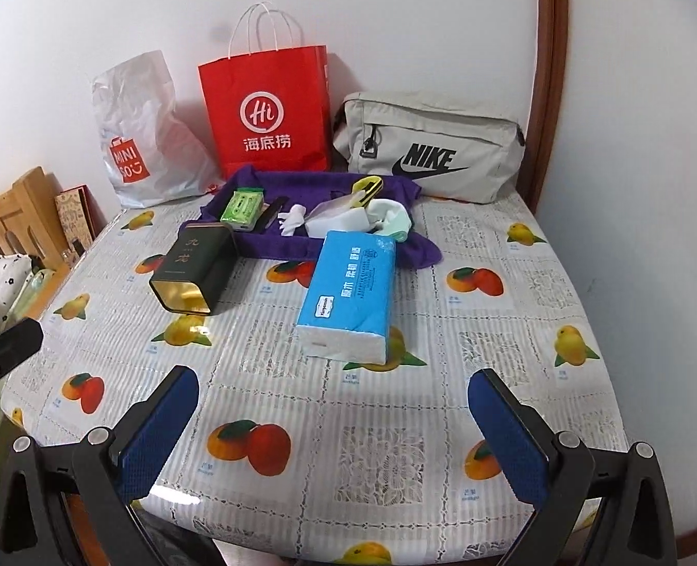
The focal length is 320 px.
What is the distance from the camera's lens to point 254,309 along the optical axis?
1.277 feet

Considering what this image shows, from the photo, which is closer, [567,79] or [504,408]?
[504,408]

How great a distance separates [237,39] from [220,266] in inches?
19.98

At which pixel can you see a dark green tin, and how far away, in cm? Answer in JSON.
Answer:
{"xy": [196, 268], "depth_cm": 35.1}

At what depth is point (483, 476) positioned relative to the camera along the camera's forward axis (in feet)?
0.770

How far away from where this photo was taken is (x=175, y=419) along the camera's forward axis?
8.5 cm

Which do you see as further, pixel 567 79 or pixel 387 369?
pixel 567 79

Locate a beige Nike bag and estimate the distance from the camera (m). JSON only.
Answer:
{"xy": [430, 149], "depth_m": 0.515}

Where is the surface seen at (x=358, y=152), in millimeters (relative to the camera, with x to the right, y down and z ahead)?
(20, -244, 559)

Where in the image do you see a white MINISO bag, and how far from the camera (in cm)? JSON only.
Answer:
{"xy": [142, 138], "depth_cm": 45.2}

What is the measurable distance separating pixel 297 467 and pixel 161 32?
844 millimetres

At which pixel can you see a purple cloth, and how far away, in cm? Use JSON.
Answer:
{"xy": [306, 185], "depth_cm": 58.3}

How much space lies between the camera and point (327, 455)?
0.259 metres

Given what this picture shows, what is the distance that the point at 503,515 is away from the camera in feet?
0.670

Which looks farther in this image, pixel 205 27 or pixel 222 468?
pixel 205 27

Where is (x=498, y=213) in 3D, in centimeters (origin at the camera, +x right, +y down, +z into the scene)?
(28.4, -12.9, 54.1)

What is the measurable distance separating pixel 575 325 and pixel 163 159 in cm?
73.5

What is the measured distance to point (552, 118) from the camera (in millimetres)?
549

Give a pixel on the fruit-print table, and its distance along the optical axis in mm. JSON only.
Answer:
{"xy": [378, 417], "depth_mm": 286}

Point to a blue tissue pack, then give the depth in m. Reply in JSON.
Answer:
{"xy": [350, 285], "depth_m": 0.330}

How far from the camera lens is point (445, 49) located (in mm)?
516

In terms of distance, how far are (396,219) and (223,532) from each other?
44.2 cm

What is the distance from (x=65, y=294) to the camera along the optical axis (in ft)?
1.316
